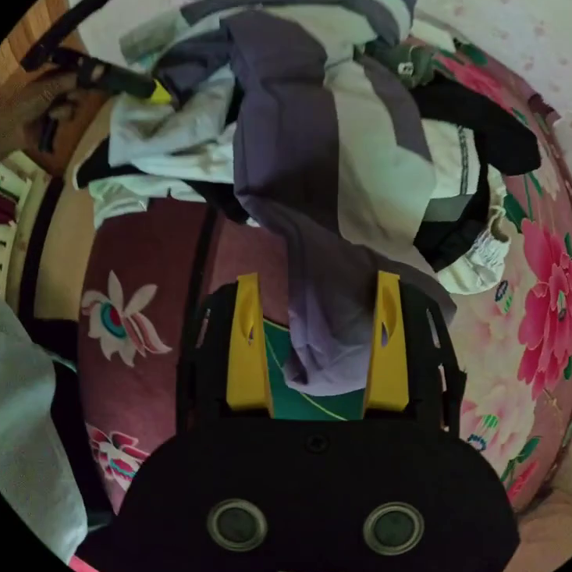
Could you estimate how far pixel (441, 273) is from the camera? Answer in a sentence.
In this image, the depth of pixel (441, 273) is roughly 26.7cm.
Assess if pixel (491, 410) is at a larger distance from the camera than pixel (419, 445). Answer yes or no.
Yes
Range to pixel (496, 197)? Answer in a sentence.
The distance between the lens and pixel (496, 197) is 22.9cm.
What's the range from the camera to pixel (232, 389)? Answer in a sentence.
The distance from the camera to pixel (232, 389) is 6.7cm.
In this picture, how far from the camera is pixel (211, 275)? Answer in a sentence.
In camera coordinates, pixel (211, 275) has a depth of 26.1cm.
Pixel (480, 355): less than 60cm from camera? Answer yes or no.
Yes
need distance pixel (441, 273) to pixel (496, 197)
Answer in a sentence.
The direct distance between pixel (441, 273) and pixel (496, 197) works out to 17.5cm.
